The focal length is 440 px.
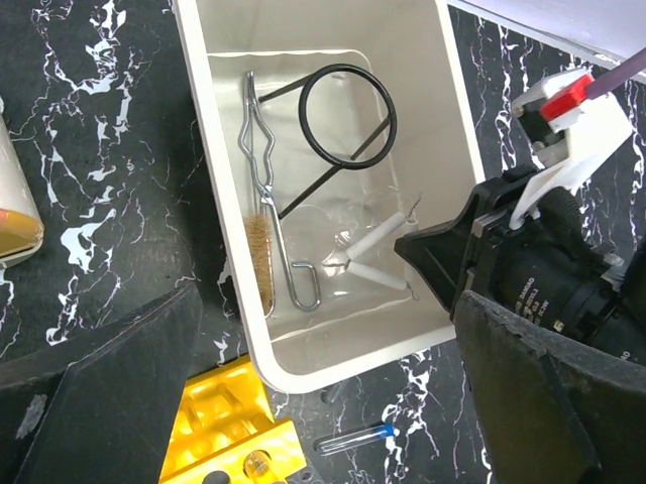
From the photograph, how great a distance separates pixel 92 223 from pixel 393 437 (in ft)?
1.198

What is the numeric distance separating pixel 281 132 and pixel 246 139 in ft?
0.121

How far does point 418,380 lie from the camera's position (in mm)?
482

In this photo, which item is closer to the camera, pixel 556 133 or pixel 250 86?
pixel 556 133

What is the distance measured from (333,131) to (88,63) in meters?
0.233

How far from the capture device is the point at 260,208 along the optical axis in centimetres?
42.4

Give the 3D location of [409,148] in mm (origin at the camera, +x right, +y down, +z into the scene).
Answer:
(83, -89, 416)

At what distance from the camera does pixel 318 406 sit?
0.435m

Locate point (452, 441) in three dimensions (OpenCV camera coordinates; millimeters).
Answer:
(149, 229, 494)

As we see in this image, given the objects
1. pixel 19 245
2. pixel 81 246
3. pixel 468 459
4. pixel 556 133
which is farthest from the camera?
pixel 468 459

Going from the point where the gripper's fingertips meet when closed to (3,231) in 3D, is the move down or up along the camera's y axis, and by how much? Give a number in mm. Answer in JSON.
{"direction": "up", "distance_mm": 24}

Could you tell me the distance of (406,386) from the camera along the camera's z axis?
0.476 m

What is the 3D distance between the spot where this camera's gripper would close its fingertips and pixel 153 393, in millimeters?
61

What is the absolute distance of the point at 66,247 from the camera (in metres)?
0.363

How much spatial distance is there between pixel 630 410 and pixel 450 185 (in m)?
0.332

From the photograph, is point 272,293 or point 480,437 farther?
point 480,437

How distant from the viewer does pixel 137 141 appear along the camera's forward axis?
39.1 cm

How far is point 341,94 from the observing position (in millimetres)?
468

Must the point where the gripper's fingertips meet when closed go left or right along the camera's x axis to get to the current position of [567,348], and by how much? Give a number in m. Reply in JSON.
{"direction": "right", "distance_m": 0.053}

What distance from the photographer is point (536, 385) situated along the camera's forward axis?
0.089 metres

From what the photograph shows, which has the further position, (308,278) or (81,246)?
(308,278)

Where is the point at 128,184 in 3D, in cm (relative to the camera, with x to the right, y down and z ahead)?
(-17.0, -5.1, 38.5)

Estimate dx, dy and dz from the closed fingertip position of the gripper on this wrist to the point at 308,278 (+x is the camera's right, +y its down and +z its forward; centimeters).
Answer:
(-1.5, 1.8, 29.0)

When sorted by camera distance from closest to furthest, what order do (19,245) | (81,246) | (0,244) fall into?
(0,244) → (19,245) → (81,246)

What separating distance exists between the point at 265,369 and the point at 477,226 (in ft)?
0.504

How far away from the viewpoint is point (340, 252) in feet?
1.490

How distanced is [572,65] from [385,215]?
1.343 feet
